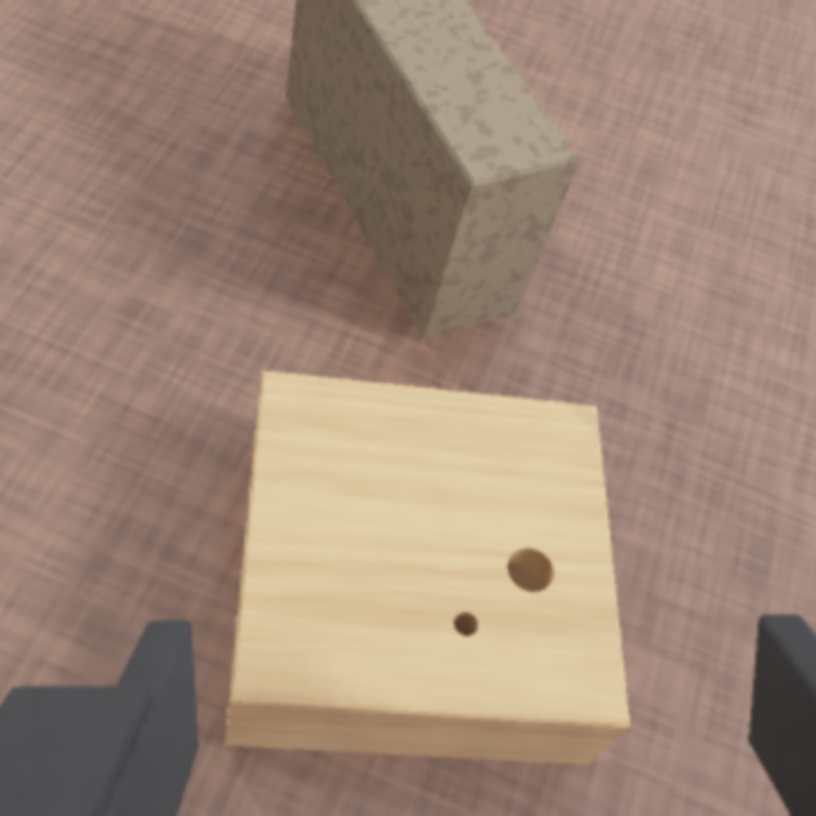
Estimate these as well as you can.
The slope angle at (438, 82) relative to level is 0°.
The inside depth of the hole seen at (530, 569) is 0.01 meters.
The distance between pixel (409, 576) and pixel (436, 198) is 0.08 meters.
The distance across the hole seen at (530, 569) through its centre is 0.01 meters.
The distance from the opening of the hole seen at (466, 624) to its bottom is 0.01 meters.
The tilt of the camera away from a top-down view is 34°.
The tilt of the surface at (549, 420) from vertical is 90°.
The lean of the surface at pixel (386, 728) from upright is 0°.
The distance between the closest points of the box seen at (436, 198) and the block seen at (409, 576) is 0.03 meters.
